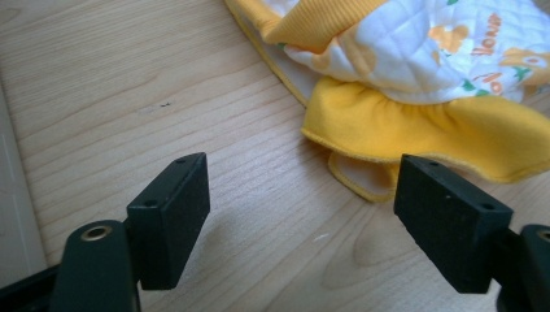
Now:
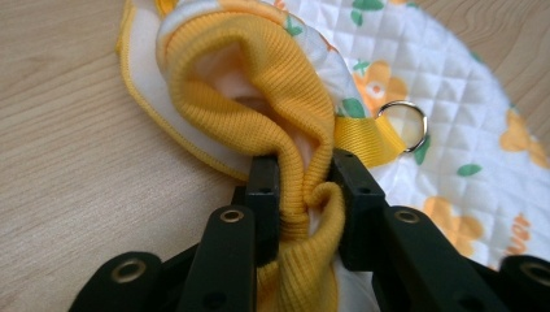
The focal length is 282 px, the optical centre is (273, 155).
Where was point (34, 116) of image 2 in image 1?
[153, 0]
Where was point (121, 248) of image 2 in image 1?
[214, 58]
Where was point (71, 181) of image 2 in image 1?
[180, 28]
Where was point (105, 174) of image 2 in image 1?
[200, 25]
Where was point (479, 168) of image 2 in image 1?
out of view
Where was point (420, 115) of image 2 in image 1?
out of view
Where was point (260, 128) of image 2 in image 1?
out of view
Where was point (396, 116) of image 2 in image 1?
out of view
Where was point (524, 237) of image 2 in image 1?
[495, 26]
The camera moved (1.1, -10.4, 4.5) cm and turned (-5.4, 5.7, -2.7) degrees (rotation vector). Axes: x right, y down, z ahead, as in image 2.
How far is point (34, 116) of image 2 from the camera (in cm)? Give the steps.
Match in image 1: (153, 0)
Lens distortion: small
Without the rotation = (153, 0) rotated by (5.4, -5.7, 2.7) degrees = (119, -53)
Shift in y = -53 - 116 = -169 px
Pixels from centre = -53 - 155 = -208 px
Depth = (focal length * move down - pixels from centre * move ahead) / shift = (282 * (-10.4) - (-208) * 4.5) / (-169) = (-2932.8 - (-936)) / (-169) = -1996.8 / (-169) = 11.8 cm
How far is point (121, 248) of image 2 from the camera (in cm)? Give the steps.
Match in image 1: (214, 58)
Lens distortion: small
Without the rotation = (214, 58) rotated by (5.4, -5.7, 2.7) degrees = (187, 21)
Shift in y = 21 - 248 = -227 px
Pixels from centre = 21 - 155 = -134 px
Depth = (focal length * move down - pixels from centre * move ahead) / shift = (282 * (-10.4) - (-134) * 4.5) / (-227) = (-2932.8 - (-603)) / (-227) = -2329.8 / (-227) = 10.3 cm
